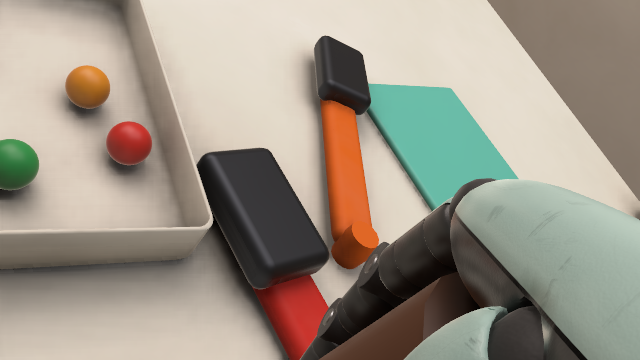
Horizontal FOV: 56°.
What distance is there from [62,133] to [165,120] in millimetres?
60

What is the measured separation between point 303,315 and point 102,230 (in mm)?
121

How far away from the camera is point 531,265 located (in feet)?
0.301

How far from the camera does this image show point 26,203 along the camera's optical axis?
0.307 metres

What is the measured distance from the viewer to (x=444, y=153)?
562mm

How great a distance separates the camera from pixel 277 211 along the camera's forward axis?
35.5 cm

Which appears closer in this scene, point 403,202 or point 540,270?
point 540,270

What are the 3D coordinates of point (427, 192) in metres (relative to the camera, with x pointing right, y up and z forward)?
(0.091, -0.011, 0.506)

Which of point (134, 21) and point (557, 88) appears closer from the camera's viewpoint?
point (134, 21)

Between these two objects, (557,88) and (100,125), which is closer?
(100,125)

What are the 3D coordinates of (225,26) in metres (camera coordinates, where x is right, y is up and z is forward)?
(-0.081, 0.132, 0.513)

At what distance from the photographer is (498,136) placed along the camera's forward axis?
2.192 feet

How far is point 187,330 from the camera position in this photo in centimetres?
31.4

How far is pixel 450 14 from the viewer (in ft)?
2.736

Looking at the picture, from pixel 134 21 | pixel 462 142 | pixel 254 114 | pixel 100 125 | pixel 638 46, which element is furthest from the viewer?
pixel 638 46

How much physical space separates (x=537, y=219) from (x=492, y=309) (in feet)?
0.060

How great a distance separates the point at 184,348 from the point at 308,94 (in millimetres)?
270

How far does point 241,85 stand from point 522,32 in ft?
3.745

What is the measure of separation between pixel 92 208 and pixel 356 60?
0.952ft

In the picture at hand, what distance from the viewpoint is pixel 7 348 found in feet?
0.860

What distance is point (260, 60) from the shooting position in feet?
1.670

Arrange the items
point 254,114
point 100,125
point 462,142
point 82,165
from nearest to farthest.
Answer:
point 82,165, point 100,125, point 254,114, point 462,142

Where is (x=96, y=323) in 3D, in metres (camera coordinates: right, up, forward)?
(-0.109, -0.070, 0.290)
